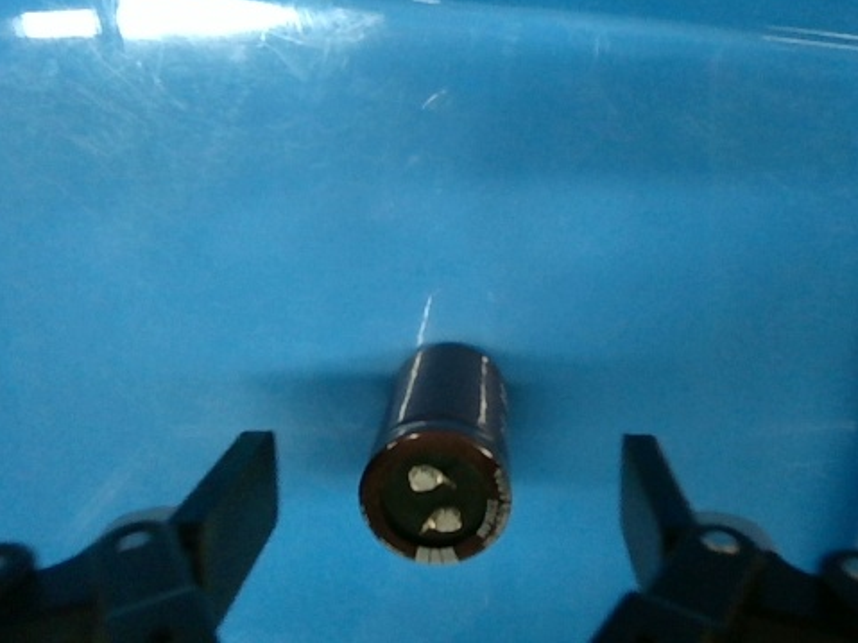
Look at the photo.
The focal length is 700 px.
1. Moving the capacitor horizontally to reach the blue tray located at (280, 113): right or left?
left
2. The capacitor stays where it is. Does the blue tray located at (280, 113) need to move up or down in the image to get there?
down
